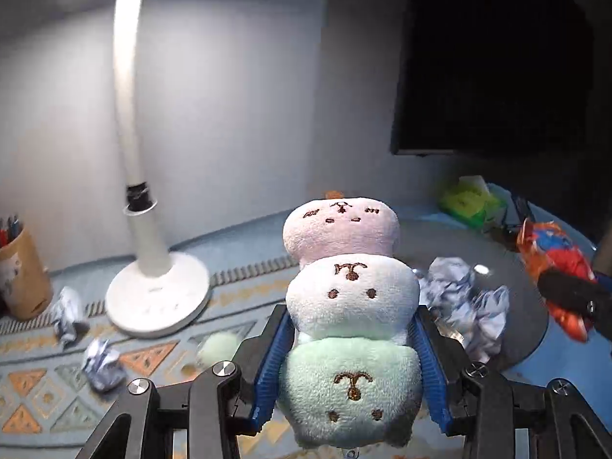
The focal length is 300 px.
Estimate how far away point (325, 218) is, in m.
0.131
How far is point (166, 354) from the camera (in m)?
0.273
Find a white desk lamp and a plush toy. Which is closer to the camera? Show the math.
White desk lamp: at (158, 293), depth ≈ 32.8 cm
Plush toy: at (328, 227), depth ≈ 12.9 cm
Depths: 12.9 < 32.8
Closer: plush toy
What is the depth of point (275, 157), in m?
0.457
